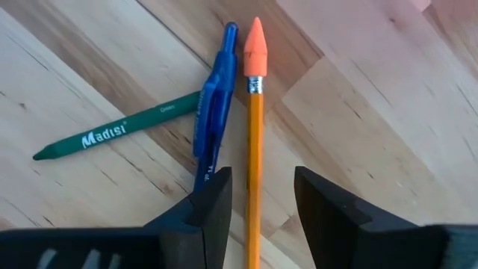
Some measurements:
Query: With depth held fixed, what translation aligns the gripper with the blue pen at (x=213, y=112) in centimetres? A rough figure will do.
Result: Left 2 centimeters / up 3 centimeters.
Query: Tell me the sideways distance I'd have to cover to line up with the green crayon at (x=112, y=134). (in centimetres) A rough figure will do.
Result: Left 7 centimeters.
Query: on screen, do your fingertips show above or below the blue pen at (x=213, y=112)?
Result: The fingertips appear below the blue pen at (x=213, y=112) in the camera image.
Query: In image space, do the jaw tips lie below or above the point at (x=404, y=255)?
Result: The jaw tips appear above the point at (x=404, y=255) in the photo.
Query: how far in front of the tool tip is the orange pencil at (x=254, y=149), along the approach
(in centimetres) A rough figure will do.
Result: Roughly 1 centimeter.
